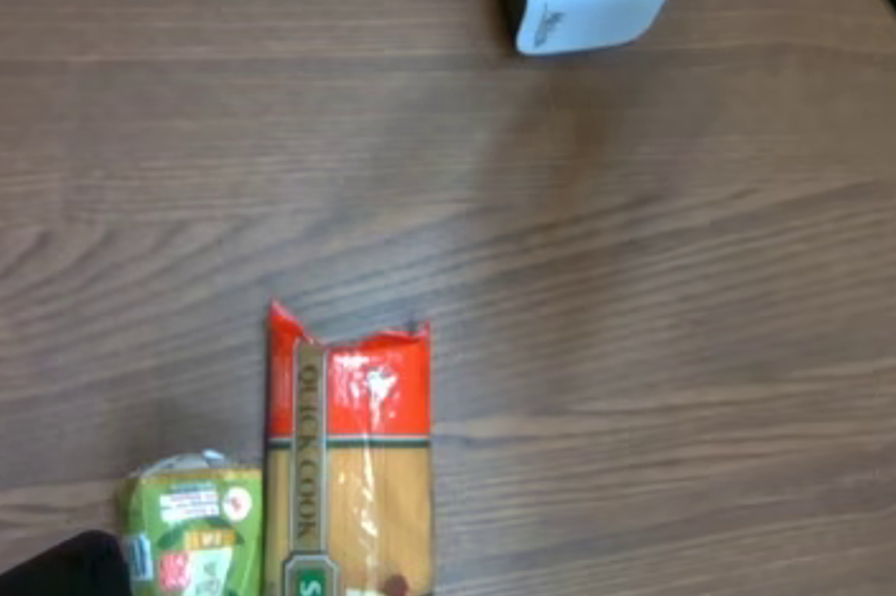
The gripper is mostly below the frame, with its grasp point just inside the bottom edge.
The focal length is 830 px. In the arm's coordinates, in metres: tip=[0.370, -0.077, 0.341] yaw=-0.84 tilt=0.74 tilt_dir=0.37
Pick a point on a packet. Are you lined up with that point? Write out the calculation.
Packet: pixel (347, 449)
Spot straight below the gripper: (337, 502)
Error right in the picture ~ 0.003 m
Error up in the picture ~ 0.024 m
Picture right, in the arm's axes = (cos(yaw), sin(yaw)) = (cos(-0.84), sin(-0.84)) = (0.667, -0.745)
Picture up, in the arm's axes = (-sin(yaw), cos(yaw)) = (0.745, 0.667)
Move = error right * picture right + error up * picture up = 0.003 * (0.667, -0.745) + 0.024 * (0.745, 0.667) = (0.020, 0.014) m
Target = tip + move = (0.370, -0.077) + (0.020, 0.014) = (0.390, -0.063) m
Distance to move = sqrt(0.020**2 + 0.014**2) = 0.024 m
Lined up (within 0.02 m)? 0.024 >= 0.02, so no
